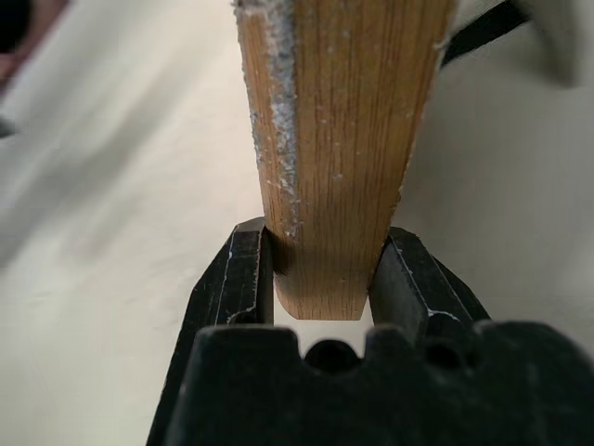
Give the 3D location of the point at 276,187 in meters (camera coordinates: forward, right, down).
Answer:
(0.069, -0.003, -0.007)

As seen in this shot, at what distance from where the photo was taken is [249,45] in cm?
6.1

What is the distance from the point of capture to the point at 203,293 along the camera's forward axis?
0.069 metres

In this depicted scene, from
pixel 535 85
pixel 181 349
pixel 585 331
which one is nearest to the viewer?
pixel 181 349

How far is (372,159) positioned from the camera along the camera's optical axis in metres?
0.062

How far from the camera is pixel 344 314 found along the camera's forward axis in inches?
4.35

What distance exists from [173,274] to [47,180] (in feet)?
0.703

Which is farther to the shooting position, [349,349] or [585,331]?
[585,331]

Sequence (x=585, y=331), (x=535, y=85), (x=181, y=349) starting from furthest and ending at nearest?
(x=535, y=85)
(x=585, y=331)
(x=181, y=349)

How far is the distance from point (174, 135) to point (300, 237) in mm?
205

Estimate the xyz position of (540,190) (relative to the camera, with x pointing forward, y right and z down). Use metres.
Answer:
(0.117, 0.080, -0.010)

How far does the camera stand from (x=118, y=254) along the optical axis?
229 mm

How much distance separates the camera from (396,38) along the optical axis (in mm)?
56

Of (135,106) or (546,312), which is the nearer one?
(546,312)

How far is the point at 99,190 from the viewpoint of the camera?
27.4cm

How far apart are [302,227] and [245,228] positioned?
0.023 metres

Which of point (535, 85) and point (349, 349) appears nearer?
point (349, 349)

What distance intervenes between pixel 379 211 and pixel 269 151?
0.079 feet

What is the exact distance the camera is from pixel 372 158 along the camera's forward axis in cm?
6.2

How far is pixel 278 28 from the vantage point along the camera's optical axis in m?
0.057

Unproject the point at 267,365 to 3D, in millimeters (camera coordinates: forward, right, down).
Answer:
(53, -4, 21)

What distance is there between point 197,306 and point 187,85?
0.809ft

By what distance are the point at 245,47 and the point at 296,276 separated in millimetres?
53
